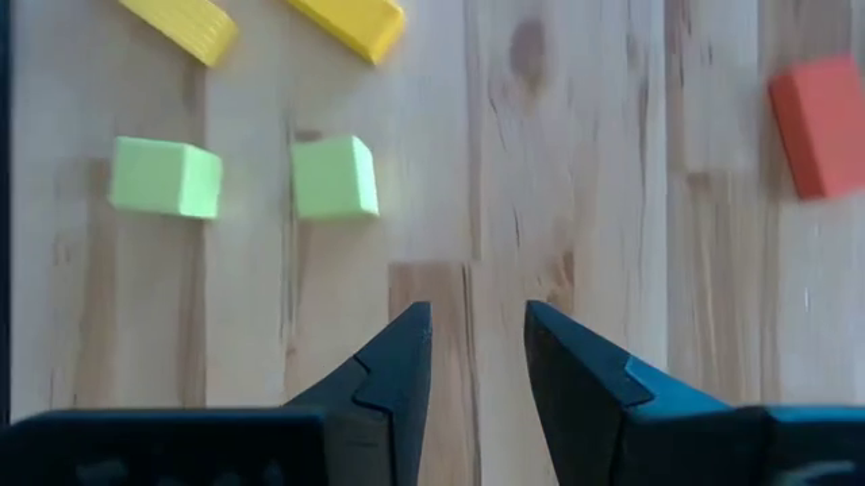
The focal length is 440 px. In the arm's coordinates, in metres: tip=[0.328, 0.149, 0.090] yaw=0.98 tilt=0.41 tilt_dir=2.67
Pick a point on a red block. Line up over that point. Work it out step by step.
Red block: pixel (818, 99)
Where the gripper would land: (474, 294)
Gap right in the image ≈ 0.151 m
Gap up in the image ≈ 0.087 m
Image right, in the arm's axes = (cos(yaw), sin(yaw)) = (cos(0.98), sin(0.98)) = (0.557, 0.830)
Image up, in the arm's axes = (-sin(yaw), cos(yaw)) = (-0.830, 0.557)
Move = gap right × image right + gap up × image up = 0.151 × (0.557, 0.830) + 0.087 × (-0.830, 0.557) = (0.012, 0.174) m
Goal = tip + move = (0.328, 0.149) + (0.012, 0.174) = (0.340, 0.323) m
Length of the move = √(0.012² + 0.174²) = 0.174 m
Already lined up (within 0.02 m)? 0.174 ≥ 0.02, so no
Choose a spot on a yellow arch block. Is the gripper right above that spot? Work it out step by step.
Yellow arch block: pixel (196, 24)
Where the gripper would land: (474, 294)
Gap right in the image ≈ -0.123 m
Gap up in the image ≈ 0.120 m
Image right, in the arm's axes = (cos(yaw), sin(yaw)) = (cos(0.98), sin(0.98)) = (0.557, 0.830)
Image up, in the arm's axes = (-sin(yaw), cos(yaw)) = (-0.830, 0.557)
Move = gap right × image right + gap up × image up = -0.123 × (0.557, 0.830) + 0.120 × (-0.830, 0.557) = (-0.168, -0.035) m
Goal = tip + move = (0.328, 0.149) + (-0.168, -0.035) = (0.160, 0.114) m
Length of the move = √((-0.168)² + (-0.035)²) = 0.172 m
Lined up (within 0.02 m)? 0.172 ≥ 0.02, so no
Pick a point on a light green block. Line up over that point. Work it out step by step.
Light green block: pixel (166, 173)
Where the gripper would land: (474, 294)
Gap right in the image ≈ -0.126 m
Gap up in the image ≈ 0.051 m
Image right, in the arm's axes = (cos(yaw), sin(yaw)) = (cos(0.98), sin(0.98)) = (0.557, 0.830)
Image up, in the arm's axes = (-sin(yaw), cos(yaw)) = (-0.830, 0.557)
Move = gap right × image right + gap up × image up = -0.126 × (0.557, 0.830) + 0.051 × (-0.830, 0.557) = (-0.113, -0.076) m
Goal = tip + move = (0.328, 0.149) + (-0.113, -0.076) = (0.215, 0.073) m
Length of the move = √((-0.113)² + (-0.076)²) = 0.136 m
Already lined up (within 0.02 m)? 0.136 ≥ 0.02, so no
